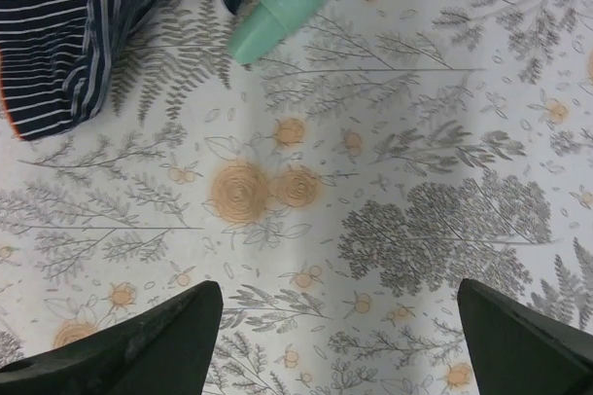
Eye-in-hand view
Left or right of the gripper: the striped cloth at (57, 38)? left
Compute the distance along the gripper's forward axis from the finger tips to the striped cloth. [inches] 7.0
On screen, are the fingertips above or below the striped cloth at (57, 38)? below
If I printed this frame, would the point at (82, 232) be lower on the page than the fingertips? no
